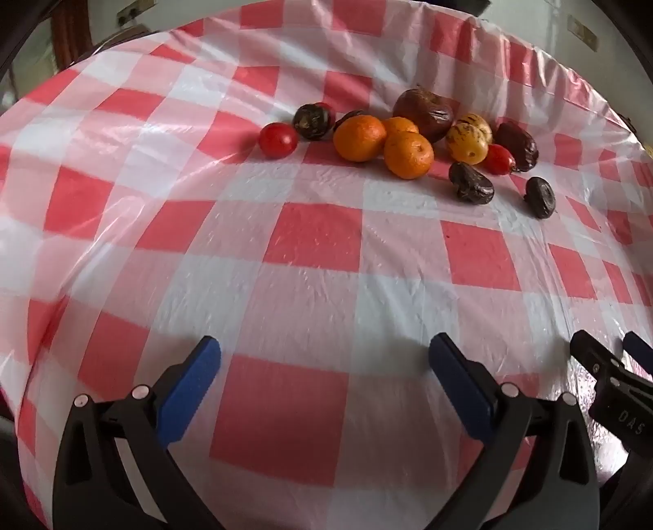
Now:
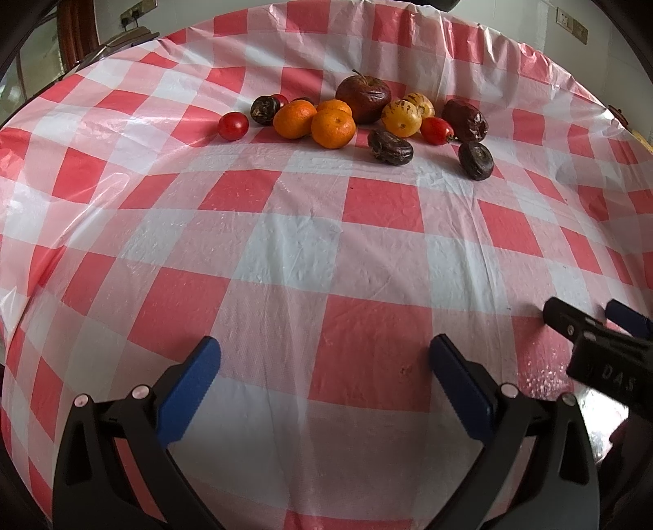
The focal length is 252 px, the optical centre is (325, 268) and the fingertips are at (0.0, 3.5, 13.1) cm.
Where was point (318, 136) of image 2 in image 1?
[394, 164]
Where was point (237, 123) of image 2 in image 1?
[285, 137]
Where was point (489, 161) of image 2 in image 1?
[552, 199]
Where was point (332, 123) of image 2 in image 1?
[414, 152]
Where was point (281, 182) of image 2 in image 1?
[370, 226]
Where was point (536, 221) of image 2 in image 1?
[587, 259]
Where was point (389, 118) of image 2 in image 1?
[458, 145]
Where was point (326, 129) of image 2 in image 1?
[408, 157]
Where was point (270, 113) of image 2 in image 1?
[320, 127]
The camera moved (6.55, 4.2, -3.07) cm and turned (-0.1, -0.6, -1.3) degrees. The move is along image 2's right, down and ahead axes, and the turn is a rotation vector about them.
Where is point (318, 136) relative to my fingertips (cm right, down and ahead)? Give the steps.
In image 1: (394, 164)
Lens distortion: too large to triangulate
Estimated depth ≈ 21.0 cm
Right of the camera ≈ -0.7 cm
Down from the camera ≈ -12.3 cm
From the fingertips = (right, down, depth) - fingertips = (-0.7, -12.3, 21.0) - (0.0, 3.5, 13.1) = (-0.7, -15.8, 7.9) cm
Between the fingers? no
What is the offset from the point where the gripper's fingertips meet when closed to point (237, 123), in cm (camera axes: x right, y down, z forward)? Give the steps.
In image 1: (285, 137)
Lens distortion: too large to triangulate
Estimated depth ≈ 22.9 cm
Right of the camera ≈ -9.6 cm
Down from the camera ≈ -15.8 cm
From the fingertips = (right, down, depth) - fingertips = (-9.6, -15.8, 22.9) - (0.0, 3.5, 13.1) = (-9.6, -19.3, 9.8) cm
Between the fingers? no
